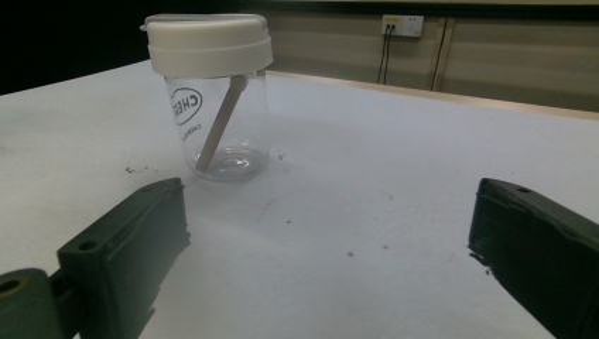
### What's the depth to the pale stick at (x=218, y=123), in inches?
8.4

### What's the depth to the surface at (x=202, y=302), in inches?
6.0

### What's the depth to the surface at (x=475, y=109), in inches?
14.5

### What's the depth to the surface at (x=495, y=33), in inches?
47.8

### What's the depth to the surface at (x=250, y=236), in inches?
7.6

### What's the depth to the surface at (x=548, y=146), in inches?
11.3

